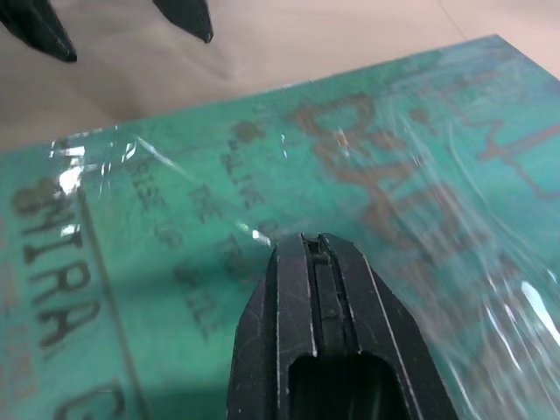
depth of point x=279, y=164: 124 millimetres
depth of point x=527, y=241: 123 millimetres
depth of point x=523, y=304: 108 millimetres
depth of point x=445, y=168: 131 millimetres
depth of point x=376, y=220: 115 millimetres
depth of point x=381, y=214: 117 millimetres
